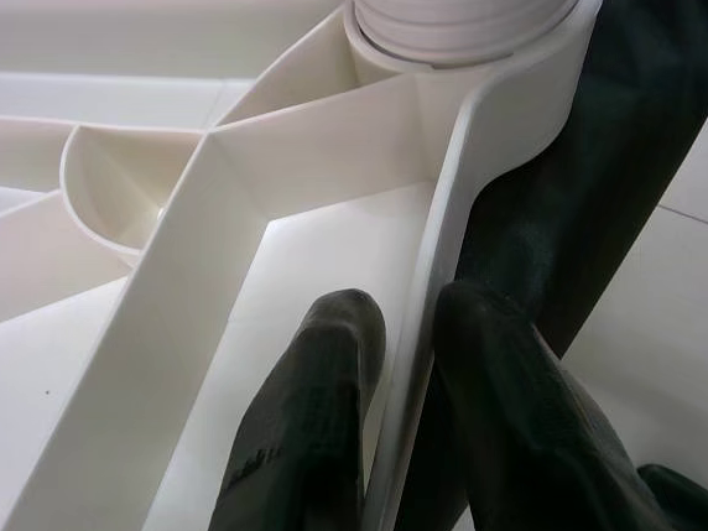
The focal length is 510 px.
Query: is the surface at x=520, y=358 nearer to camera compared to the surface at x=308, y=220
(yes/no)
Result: yes
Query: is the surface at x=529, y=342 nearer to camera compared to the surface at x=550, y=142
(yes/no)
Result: yes
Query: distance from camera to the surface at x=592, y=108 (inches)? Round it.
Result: 5 in
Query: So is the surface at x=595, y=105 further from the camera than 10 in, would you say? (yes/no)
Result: no
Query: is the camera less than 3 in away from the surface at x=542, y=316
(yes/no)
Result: no
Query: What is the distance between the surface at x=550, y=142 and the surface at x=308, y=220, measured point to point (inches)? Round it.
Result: 3 in
